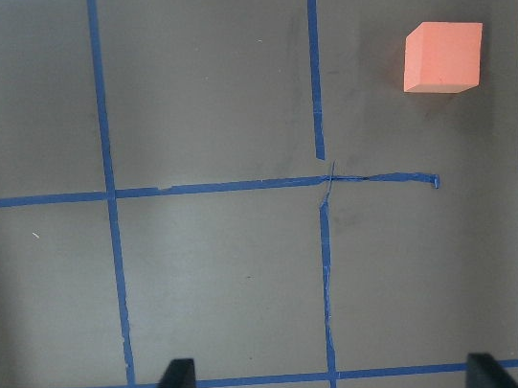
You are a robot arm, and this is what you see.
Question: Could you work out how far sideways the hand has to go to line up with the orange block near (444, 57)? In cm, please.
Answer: Right by 13.3 cm

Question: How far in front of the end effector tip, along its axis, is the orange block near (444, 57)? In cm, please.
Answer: 29.8 cm

